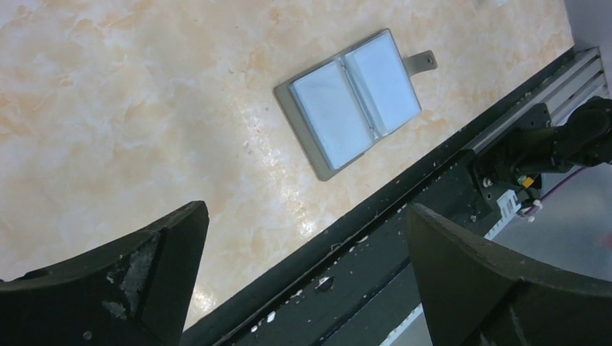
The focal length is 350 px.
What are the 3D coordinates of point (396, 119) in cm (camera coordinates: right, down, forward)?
(9.8, -5.9, 37.7)

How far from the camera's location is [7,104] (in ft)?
0.761

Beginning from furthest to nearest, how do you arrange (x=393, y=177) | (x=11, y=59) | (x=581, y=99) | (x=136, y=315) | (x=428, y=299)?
1. (x=581, y=99)
2. (x=393, y=177)
3. (x=11, y=59)
4. (x=428, y=299)
5. (x=136, y=315)

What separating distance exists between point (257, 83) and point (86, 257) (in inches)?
9.92

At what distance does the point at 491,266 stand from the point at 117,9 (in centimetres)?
30.0

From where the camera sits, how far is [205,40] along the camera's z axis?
294mm

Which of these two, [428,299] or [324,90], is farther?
[324,90]

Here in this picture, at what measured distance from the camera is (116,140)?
0.865 feet

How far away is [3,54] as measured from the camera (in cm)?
23.0

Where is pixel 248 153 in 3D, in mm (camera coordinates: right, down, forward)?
(-52, -18, 315)

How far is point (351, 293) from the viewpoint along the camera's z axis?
14.66 inches

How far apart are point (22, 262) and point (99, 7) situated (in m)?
0.193

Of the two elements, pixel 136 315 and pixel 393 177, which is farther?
pixel 393 177

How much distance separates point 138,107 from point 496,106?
1.512 ft

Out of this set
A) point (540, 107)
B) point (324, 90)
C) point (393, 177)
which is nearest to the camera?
point (324, 90)

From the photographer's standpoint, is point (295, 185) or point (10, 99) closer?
point (10, 99)

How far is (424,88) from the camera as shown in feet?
1.373

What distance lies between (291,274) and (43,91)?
10.09 inches

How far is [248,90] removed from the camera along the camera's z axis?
1.028ft

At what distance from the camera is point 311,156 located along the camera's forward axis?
0.341 meters

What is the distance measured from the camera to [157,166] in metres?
0.279

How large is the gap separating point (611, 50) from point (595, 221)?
30.8 centimetres

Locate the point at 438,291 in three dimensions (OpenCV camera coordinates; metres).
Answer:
(0.043, 0.039, 0.113)
